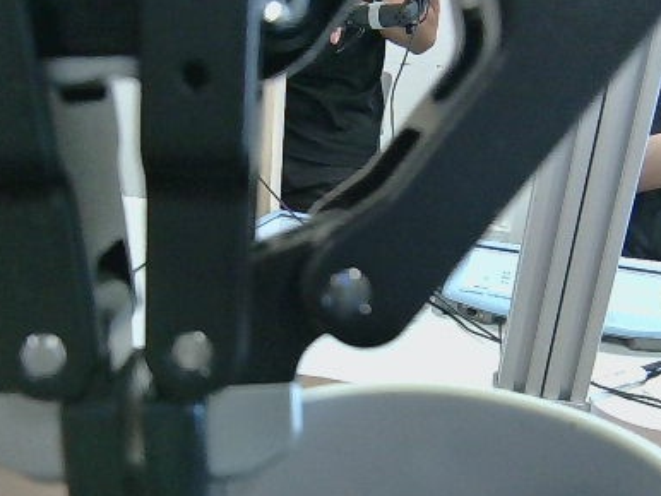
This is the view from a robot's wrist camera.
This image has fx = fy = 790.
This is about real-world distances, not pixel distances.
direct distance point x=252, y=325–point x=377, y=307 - 15 mm
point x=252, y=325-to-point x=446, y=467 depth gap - 60 mm
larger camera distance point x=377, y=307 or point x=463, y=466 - point x=463, y=466
